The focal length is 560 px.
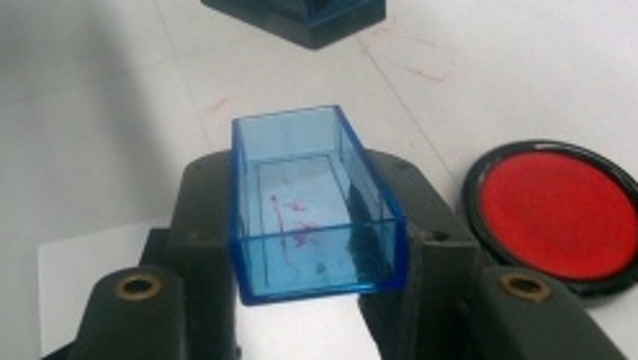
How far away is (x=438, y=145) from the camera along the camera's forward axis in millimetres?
253

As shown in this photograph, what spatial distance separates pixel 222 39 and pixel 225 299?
0.23 metres

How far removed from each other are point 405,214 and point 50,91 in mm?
238

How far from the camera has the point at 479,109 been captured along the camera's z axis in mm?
267

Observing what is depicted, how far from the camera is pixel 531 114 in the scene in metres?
0.27

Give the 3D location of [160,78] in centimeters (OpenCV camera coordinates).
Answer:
(-7.9, -5.1, 27.0)

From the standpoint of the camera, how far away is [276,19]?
0.364 feet

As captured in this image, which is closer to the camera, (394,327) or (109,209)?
(394,327)

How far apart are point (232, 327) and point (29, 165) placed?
0.20 m

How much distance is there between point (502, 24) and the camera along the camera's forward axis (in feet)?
0.99

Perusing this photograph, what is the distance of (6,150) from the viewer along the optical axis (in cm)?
24.0

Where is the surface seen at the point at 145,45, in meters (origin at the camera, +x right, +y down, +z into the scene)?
(-0.091, -0.071, 0.283)

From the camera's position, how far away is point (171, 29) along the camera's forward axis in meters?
0.29

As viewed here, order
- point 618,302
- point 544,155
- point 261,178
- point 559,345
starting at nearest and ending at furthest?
point 559,345 → point 261,178 → point 618,302 → point 544,155

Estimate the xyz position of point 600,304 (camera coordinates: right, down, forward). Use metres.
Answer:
(0.098, 0.044, 0.213)

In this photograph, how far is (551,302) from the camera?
0.07m

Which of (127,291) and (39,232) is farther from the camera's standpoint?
(39,232)

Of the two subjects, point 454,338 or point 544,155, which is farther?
point 544,155

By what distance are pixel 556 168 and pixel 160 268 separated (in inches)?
7.69

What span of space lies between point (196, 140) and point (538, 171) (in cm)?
14.3

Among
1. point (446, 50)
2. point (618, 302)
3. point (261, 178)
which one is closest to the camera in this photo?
point (261, 178)

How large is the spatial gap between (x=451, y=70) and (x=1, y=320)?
226mm

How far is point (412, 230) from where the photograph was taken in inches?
3.09
